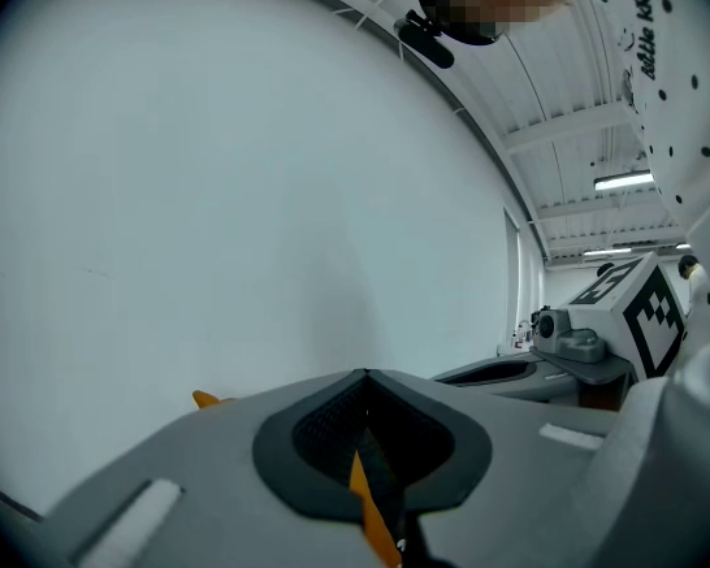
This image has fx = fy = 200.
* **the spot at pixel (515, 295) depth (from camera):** 2.174 meters
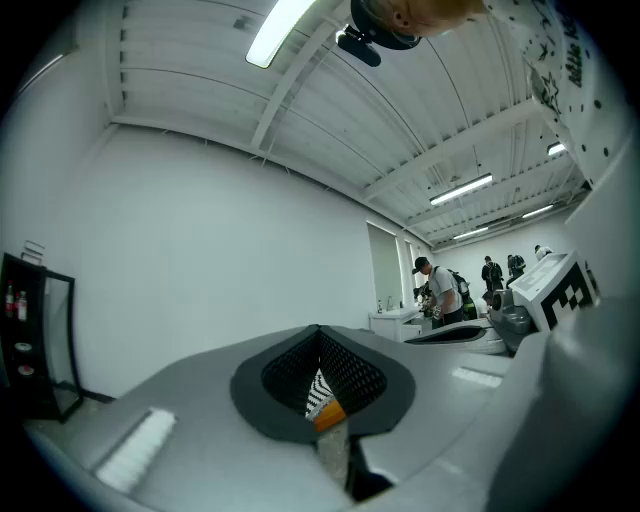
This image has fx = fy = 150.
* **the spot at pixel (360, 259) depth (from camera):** 2.201 meters
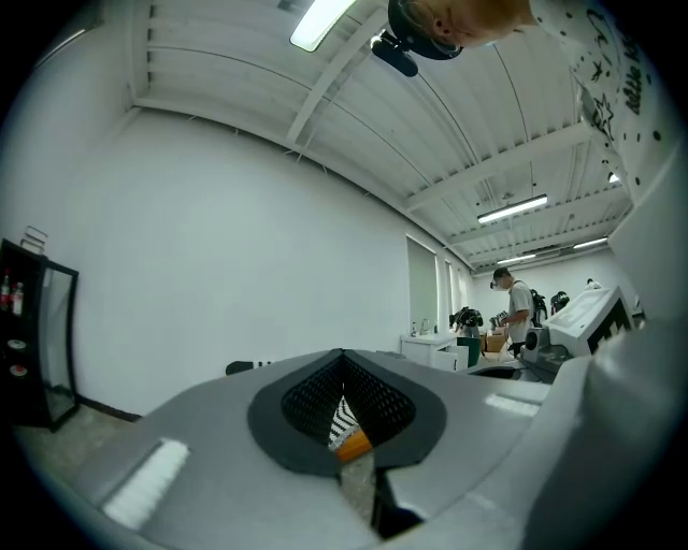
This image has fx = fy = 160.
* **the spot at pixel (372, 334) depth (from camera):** 1.682 meters
